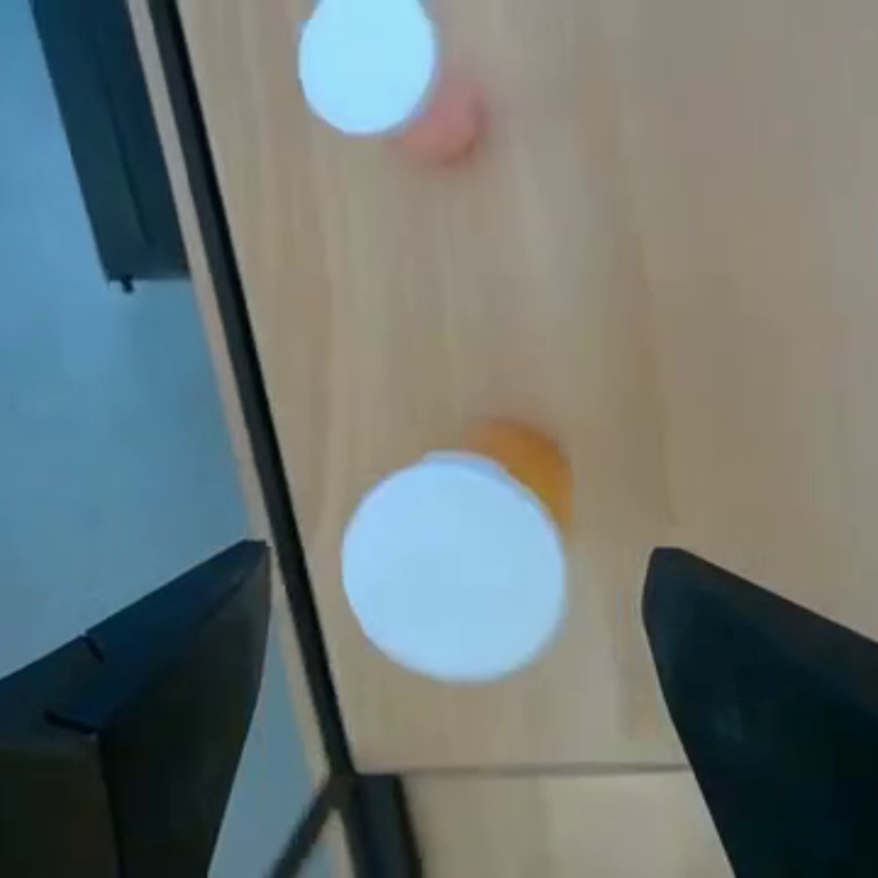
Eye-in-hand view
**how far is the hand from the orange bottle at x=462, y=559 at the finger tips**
0.041 m

